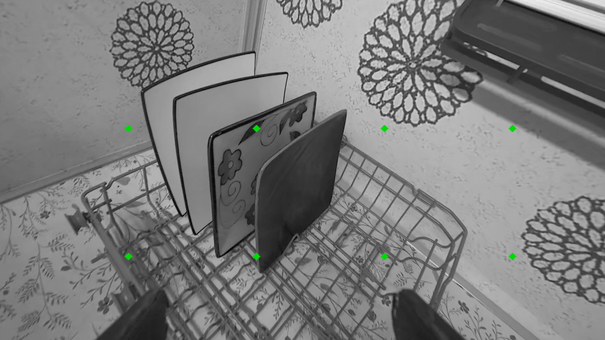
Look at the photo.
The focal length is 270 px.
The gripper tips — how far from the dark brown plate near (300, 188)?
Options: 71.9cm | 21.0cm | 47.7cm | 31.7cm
31.7cm
